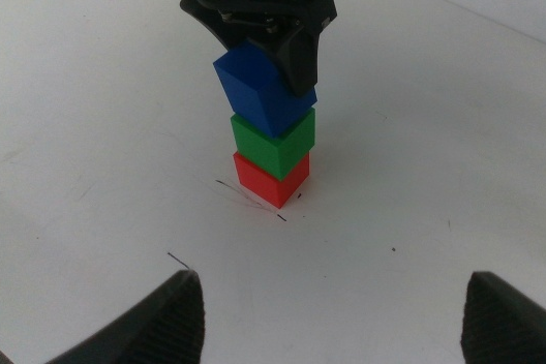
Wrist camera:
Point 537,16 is 26 mm above the work surface.
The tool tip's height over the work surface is 269 mm.
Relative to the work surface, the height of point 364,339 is 0 mm.
